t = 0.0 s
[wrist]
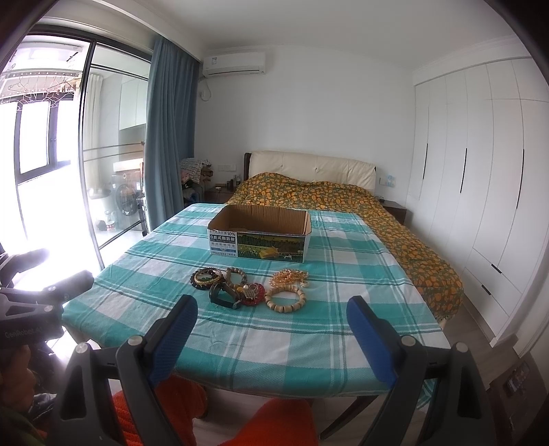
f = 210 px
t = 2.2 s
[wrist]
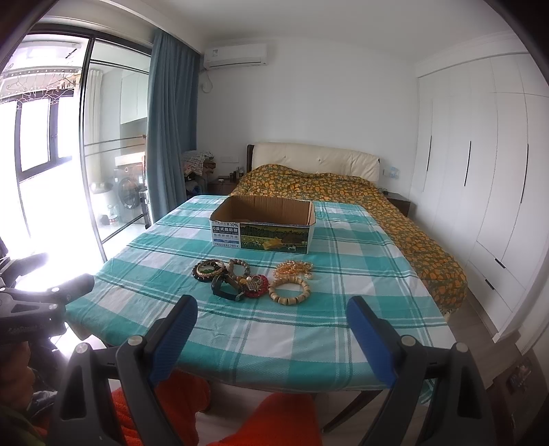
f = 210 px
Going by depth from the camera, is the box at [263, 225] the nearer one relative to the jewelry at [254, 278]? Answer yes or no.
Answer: No
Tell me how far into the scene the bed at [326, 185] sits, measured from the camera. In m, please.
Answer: Around 2.32 m
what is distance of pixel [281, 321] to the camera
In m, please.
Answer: Around 0.36 m
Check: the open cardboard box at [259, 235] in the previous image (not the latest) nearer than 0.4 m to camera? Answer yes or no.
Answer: No
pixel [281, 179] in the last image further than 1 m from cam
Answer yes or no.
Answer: Yes
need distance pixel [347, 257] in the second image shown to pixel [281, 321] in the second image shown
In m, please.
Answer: Around 0.30 m
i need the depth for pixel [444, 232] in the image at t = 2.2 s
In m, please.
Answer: Around 1.79 m
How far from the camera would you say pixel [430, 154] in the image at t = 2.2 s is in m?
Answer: Around 2.00 m
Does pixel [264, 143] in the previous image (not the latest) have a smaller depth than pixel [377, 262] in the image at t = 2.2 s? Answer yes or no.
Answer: No
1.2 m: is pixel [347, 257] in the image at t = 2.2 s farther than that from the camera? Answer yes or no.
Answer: No
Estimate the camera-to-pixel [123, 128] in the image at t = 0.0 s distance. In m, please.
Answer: Around 2.19 m
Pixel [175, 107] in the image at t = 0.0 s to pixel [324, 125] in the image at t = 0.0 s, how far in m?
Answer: Around 1.90 m
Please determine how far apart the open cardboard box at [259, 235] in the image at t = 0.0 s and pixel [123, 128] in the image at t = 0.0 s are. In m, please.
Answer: Around 3.07 m
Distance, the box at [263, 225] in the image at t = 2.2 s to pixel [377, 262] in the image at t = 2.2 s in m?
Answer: Around 0.34 m
